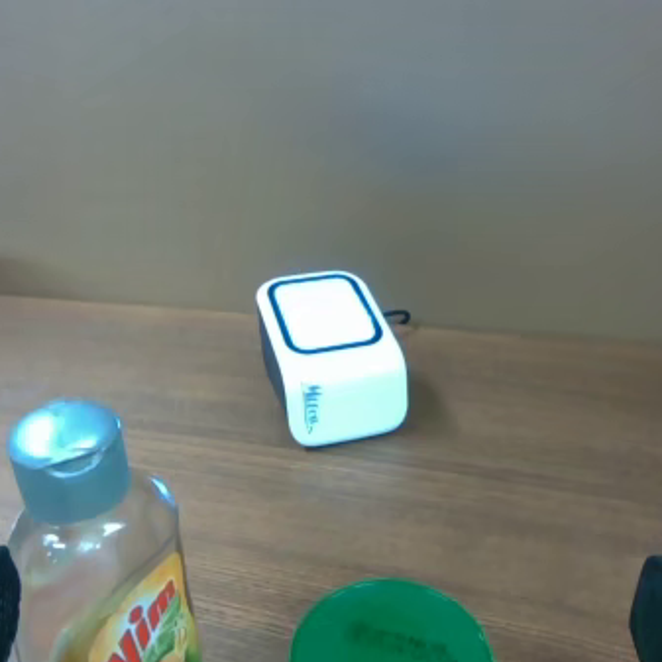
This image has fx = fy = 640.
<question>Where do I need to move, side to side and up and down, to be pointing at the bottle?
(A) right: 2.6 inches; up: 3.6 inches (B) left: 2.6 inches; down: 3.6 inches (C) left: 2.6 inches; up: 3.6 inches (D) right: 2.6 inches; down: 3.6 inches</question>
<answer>B</answer>
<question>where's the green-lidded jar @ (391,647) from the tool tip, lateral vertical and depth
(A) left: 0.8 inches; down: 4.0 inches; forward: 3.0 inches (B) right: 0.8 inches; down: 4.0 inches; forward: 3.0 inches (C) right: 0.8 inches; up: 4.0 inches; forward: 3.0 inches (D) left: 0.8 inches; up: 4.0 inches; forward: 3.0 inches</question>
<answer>B</answer>
